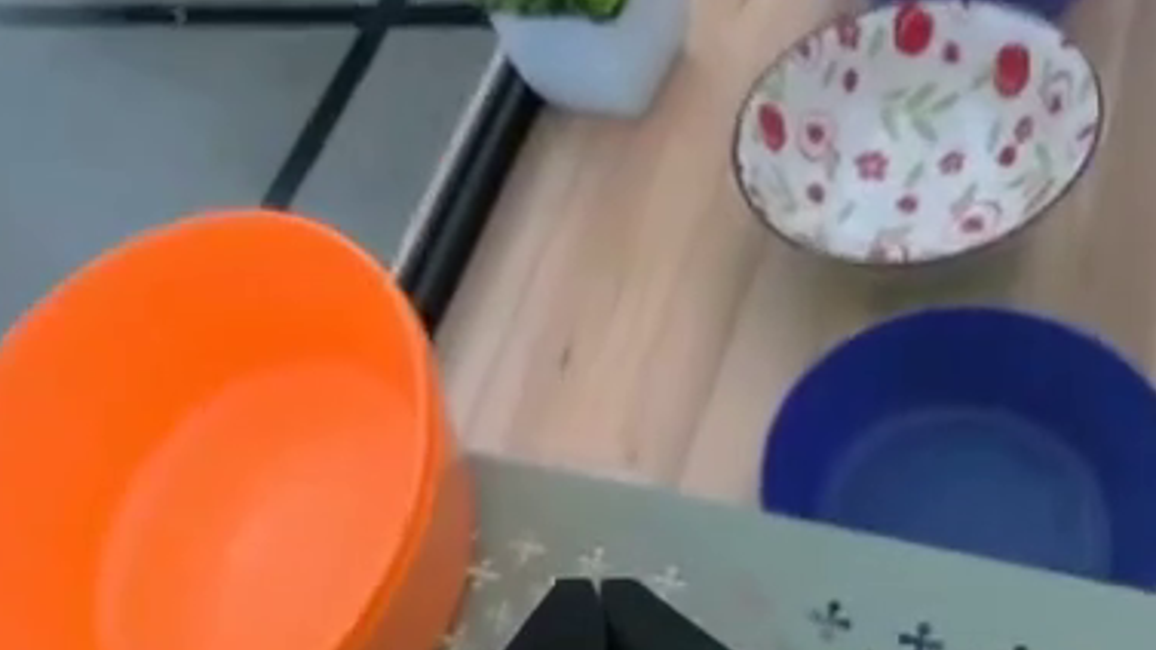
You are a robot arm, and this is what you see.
Scanning the photo from its left edge to its right, does the centre come before or after the floral mini bowl near 918,118?
Answer:
before
From which side should air be blown at the floral mini bowl near 918,118 to move it away from the photo's middle, right or left?
Answer:
left
